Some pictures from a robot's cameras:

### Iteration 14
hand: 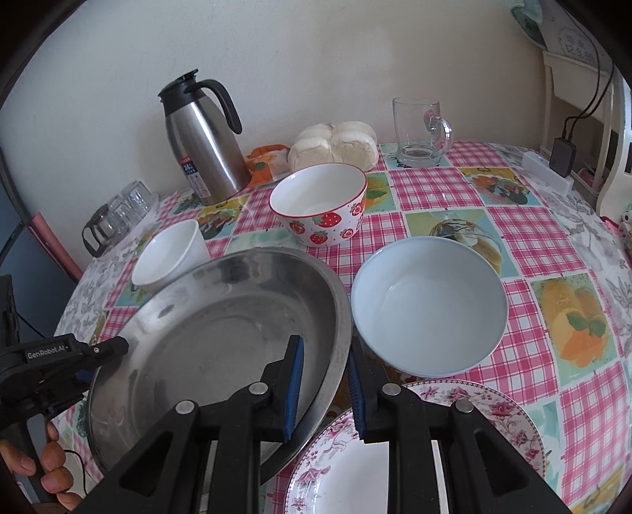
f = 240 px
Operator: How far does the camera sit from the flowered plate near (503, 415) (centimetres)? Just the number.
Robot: 11.2

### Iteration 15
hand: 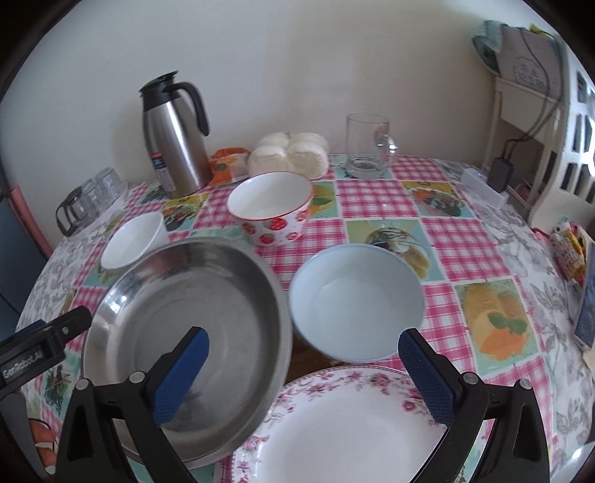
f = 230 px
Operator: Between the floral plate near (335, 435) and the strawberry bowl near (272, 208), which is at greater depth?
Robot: strawberry bowl

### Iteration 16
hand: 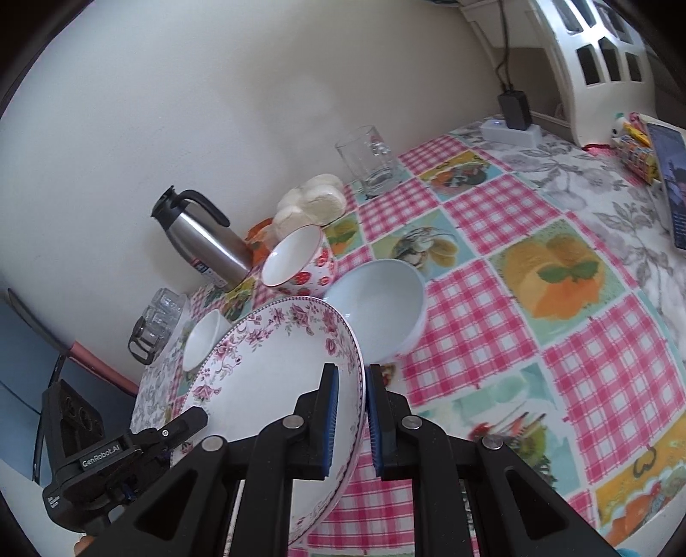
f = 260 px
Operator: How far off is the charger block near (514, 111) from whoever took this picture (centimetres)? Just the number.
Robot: 27.6
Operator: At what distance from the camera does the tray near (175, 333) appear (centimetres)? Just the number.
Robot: 64.5

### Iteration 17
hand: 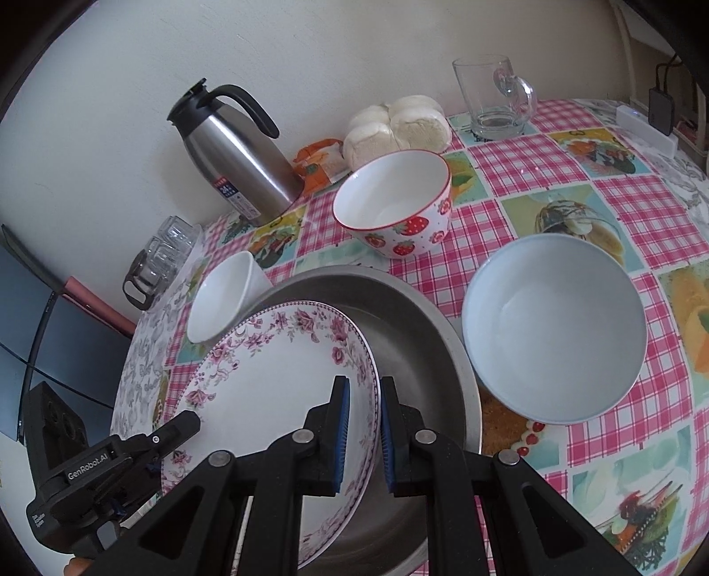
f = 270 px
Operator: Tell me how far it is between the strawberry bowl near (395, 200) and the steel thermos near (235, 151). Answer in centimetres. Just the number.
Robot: 26.4

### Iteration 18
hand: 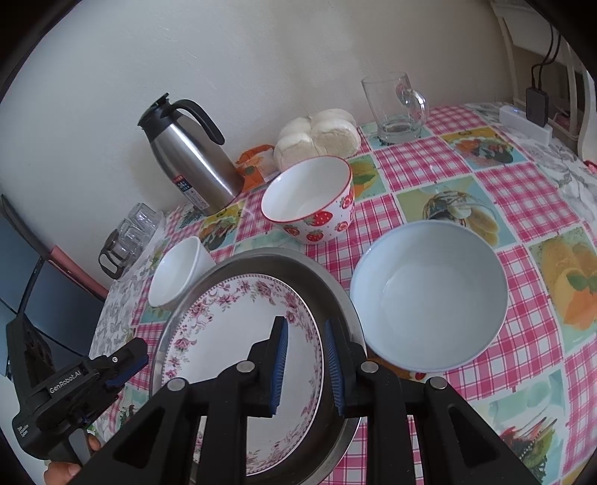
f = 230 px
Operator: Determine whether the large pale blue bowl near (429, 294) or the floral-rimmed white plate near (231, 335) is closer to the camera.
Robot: large pale blue bowl
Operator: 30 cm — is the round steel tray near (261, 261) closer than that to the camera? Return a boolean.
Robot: true
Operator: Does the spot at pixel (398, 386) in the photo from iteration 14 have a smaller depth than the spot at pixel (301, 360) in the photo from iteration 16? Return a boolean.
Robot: true
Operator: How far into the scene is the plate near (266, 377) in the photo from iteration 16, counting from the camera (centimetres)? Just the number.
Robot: 19.5
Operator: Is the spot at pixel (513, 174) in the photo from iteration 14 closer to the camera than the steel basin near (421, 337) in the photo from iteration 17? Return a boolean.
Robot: false
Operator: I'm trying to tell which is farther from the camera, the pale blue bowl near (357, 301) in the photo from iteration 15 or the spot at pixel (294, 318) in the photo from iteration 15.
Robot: pale blue bowl near (357, 301) in the photo from iteration 15
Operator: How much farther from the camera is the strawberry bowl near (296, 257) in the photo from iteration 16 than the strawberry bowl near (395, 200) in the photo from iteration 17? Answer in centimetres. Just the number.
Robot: 14.0
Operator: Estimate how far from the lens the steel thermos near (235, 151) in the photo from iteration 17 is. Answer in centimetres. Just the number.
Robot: 32.9
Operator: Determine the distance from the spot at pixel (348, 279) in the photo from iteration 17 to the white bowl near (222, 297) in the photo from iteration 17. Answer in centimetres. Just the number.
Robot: 21.6
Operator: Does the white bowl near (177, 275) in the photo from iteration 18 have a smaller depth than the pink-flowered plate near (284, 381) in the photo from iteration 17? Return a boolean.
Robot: false
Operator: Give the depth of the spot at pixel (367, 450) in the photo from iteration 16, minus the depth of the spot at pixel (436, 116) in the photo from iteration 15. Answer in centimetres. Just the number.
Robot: -21.2
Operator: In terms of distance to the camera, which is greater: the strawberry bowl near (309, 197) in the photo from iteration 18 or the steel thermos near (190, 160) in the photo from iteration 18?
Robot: steel thermos
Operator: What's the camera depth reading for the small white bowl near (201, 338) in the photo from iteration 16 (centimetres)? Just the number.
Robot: 43.4
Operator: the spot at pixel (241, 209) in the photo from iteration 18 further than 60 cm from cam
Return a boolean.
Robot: false
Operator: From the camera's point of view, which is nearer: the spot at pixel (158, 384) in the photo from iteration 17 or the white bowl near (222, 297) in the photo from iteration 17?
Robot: white bowl near (222, 297) in the photo from iteration 17
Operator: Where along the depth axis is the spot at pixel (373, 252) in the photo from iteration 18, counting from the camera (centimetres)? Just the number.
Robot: 17.1
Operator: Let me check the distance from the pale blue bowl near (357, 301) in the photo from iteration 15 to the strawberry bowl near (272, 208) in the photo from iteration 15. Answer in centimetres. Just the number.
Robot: 20.2
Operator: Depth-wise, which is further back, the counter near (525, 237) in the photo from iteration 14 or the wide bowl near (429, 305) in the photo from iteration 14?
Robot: counter
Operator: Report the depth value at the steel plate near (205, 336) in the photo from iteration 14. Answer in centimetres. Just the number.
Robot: 19.7
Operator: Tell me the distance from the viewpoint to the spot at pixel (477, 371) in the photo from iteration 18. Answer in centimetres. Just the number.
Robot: 12.5
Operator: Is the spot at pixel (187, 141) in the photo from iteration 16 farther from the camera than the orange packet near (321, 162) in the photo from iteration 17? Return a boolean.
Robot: true
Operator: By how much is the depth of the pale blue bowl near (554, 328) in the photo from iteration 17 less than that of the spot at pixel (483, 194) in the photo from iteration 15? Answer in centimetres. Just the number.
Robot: 20.5
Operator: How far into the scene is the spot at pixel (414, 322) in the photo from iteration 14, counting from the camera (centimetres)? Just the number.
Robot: 17.6
